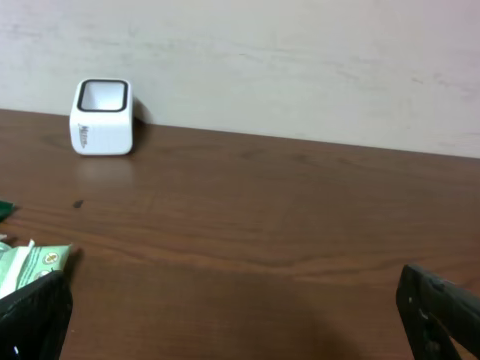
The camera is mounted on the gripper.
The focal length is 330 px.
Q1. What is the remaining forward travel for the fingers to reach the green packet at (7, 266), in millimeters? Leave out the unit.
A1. 141

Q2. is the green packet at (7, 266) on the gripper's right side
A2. No

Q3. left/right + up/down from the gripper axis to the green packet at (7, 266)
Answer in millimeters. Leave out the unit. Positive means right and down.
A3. [-185, 107]

